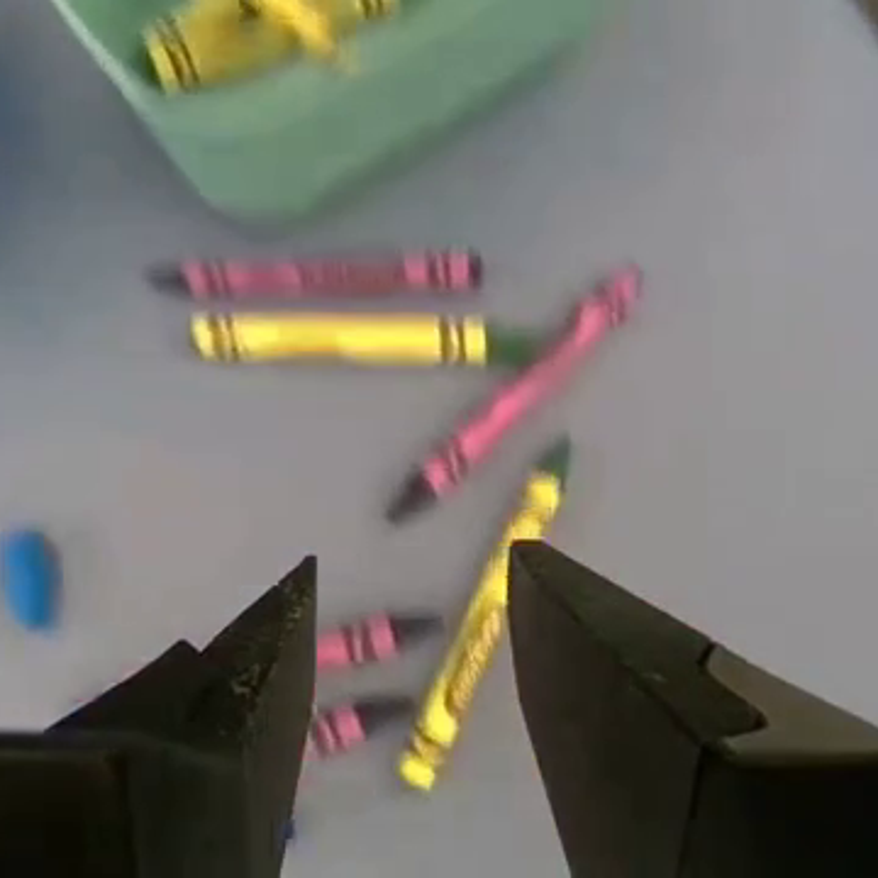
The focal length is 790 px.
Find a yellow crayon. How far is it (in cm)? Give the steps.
Location: (445, 708)
Opposite edges: (411, 783), (564, 440)
Span in pixels = sqrt((564 - 411)**2 + (783 - 440)**2) = 376 px
Real span ~ 8.9 cm
Depth = focal length * real span / span in pixels = 790 * 8.9 / 376 = 18.7 cm
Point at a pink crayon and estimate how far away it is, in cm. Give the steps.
Location: (530, 389)
Opposite edges: (396, 522), (641, 273)
Span in pixels = sqrt((641 - 396)**2 + (522 - 273)**2) = 349 px
Real span ~ 9.2 cm
Depth = focal length * real span / span in pixels = 790 * 9.2 / 349 = 20.8 cm
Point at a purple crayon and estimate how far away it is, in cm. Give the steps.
Location: (432, 269)
Opposite edges: (155, 283), (481, 270)
Span in pixels = sqrt((481 - 155)**2 + (283 - 270)**2) = 326 px
Real span ~ 9.0 cm
Depth = focal length * real span / span in pixels = 790 * 9.0 / 326 = 21.8 cm
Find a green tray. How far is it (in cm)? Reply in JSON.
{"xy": [276, 137], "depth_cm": 17.7}
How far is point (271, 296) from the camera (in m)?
0.217
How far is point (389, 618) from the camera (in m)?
0.188
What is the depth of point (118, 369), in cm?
21.5
